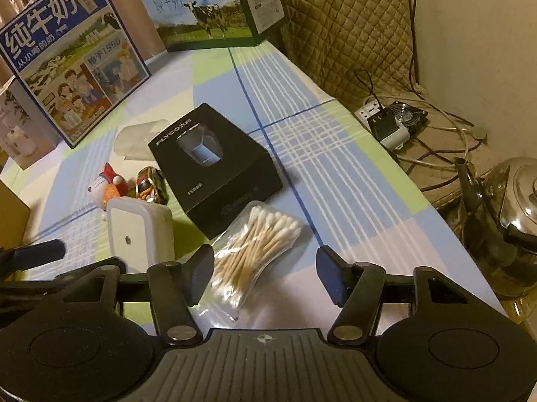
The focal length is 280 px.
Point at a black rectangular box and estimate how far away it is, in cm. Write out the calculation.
Location: (215, 168)
Edge pixels: (174, 195), (252, 138)
Span in the image = sqrt((252 - 174)**2 + (195 - 138)**2) = 97 px
Physical span ~ 7.9 cm
Depth = focal length * physical span / span in the image = 280 * 7.9 / 97 = 22.8 cm
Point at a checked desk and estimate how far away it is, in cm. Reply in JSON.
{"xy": [340, 163], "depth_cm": 24.7}
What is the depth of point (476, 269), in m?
0.149
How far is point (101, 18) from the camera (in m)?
0.390
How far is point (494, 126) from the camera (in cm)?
53.0
